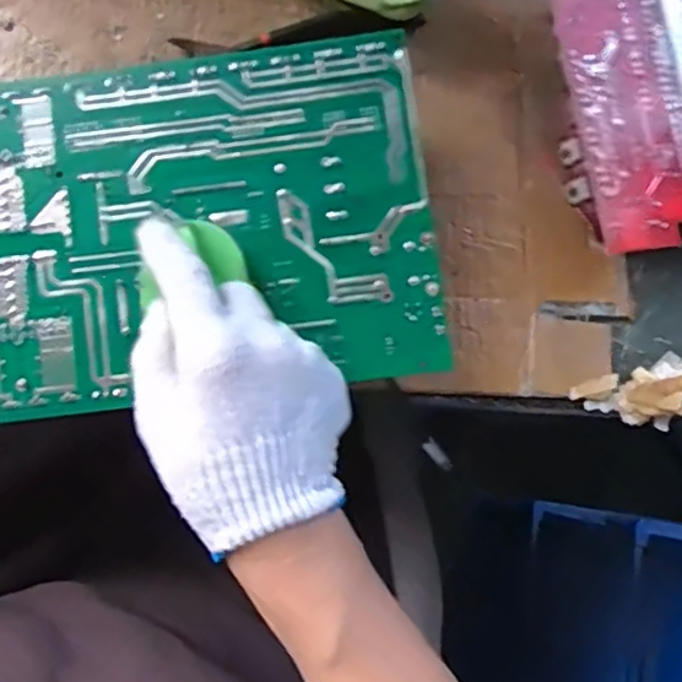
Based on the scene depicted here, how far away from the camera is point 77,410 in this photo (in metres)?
0.369

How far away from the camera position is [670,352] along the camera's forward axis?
17.83 inches

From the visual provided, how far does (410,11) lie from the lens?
0.421 metres

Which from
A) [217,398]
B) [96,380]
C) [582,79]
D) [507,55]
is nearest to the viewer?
[217,398]

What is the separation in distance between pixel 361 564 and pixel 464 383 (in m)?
0.152

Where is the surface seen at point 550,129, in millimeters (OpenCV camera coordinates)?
(130, -133, 458)

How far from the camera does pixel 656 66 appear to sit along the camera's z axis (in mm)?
429

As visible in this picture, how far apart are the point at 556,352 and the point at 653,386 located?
0.181 ft

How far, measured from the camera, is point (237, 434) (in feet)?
0.946

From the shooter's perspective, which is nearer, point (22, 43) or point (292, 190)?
point (292, 190)

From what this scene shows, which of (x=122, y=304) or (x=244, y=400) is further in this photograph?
(x=122, y=304)

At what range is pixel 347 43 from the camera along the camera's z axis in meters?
0.387

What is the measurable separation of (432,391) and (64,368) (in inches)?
8.22

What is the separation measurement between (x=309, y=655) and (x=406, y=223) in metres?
0.211

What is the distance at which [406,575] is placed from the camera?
1.905 ft

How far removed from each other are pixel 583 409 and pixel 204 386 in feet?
0.817

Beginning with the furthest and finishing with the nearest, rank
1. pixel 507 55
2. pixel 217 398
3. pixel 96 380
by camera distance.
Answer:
pixel 507 55 > pixel 96 380 > pixel 217 398

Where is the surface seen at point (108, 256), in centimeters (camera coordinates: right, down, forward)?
(-12.5, -4.5, 37.1)

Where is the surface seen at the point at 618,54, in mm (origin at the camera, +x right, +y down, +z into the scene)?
(158, -166, 422)

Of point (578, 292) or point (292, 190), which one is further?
point (578, 292)

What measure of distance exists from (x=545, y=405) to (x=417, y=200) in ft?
0.480

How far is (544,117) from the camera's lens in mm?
460

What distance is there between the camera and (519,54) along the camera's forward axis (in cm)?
46.6
